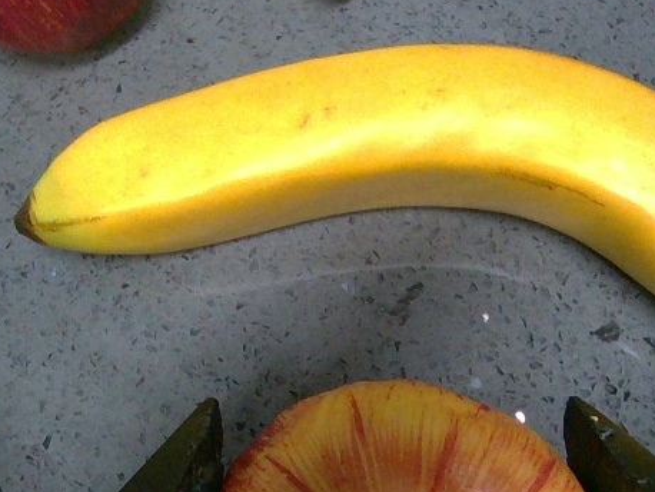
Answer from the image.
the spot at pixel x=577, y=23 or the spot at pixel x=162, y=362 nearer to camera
the spot at pixel x=162, y=362
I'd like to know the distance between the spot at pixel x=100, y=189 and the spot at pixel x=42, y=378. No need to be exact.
5 centimeters
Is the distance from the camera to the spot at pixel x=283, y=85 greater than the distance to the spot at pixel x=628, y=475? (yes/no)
yes
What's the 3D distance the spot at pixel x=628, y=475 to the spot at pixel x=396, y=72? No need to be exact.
10 centimeters
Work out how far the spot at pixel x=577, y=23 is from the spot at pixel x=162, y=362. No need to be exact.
17 centimeters
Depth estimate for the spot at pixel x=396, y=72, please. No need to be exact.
13 centimeters
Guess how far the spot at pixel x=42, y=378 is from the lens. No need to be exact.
15 centimeters
